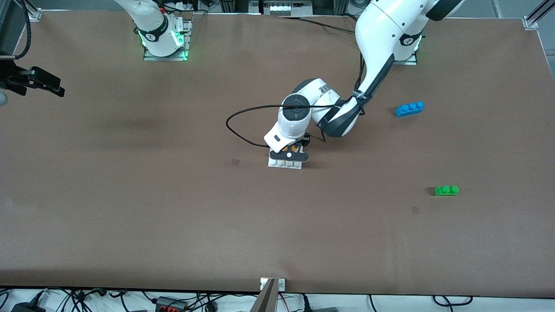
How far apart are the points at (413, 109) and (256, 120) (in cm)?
63.6
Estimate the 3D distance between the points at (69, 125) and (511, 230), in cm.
175.4
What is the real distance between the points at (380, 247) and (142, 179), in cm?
92.3
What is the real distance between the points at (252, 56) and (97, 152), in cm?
75.1
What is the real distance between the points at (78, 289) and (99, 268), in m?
0.093
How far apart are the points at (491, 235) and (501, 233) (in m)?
0.038
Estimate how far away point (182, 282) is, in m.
0.969
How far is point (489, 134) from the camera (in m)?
1.146
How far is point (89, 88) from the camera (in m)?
1.219
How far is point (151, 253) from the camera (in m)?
1.002
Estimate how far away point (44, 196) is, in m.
1.067
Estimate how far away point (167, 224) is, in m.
1.034
